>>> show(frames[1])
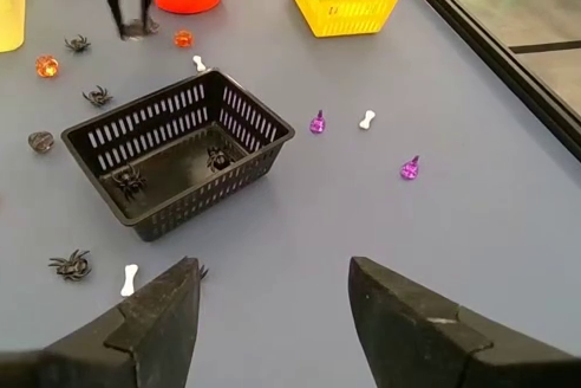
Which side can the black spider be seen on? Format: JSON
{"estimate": "left"}
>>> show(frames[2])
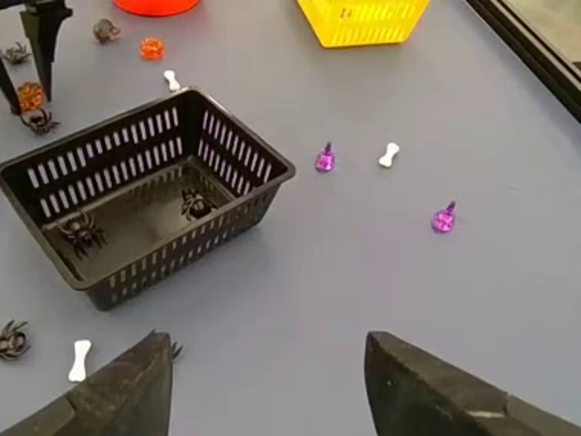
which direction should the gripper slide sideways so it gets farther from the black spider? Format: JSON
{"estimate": "right"}
